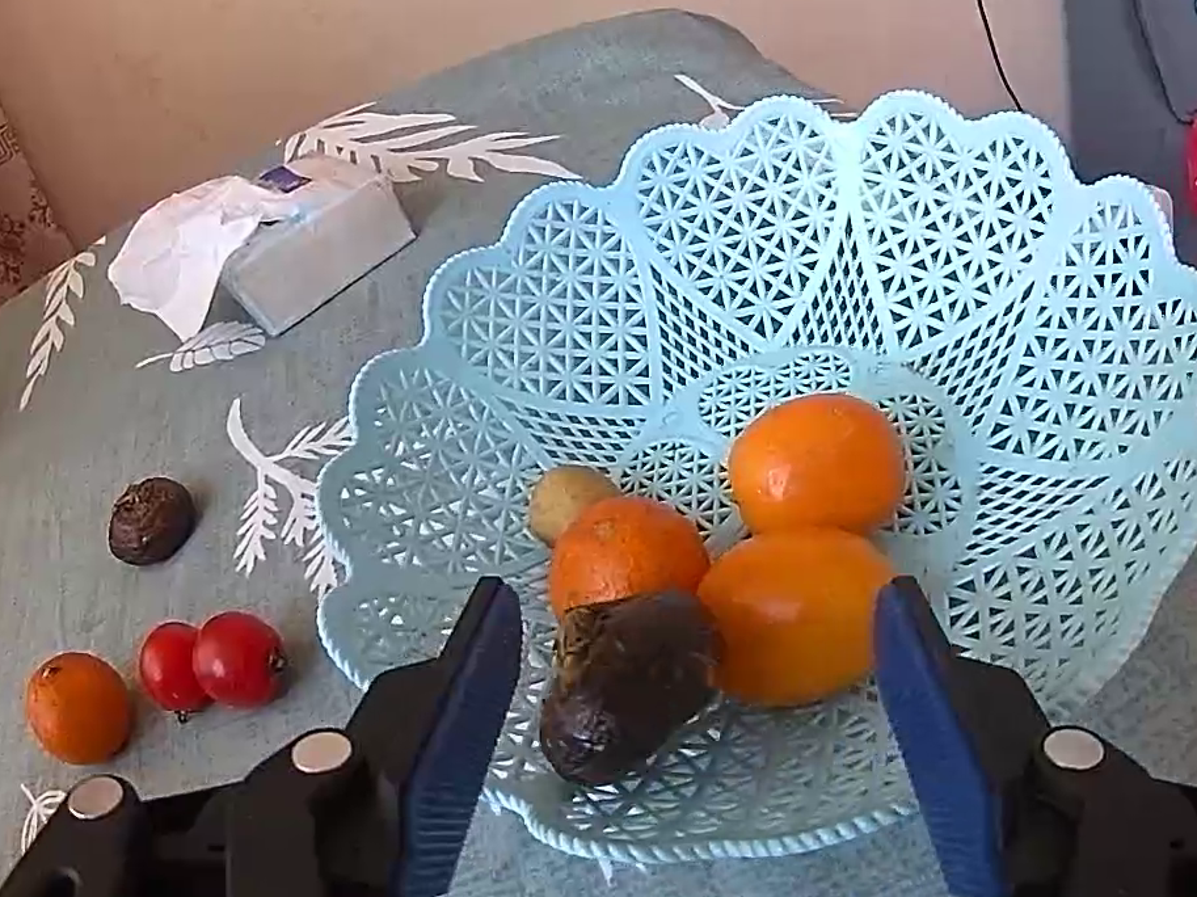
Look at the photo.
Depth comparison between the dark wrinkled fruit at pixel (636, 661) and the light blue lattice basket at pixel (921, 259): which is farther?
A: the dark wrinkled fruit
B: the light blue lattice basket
B
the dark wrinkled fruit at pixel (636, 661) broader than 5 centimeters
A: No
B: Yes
A
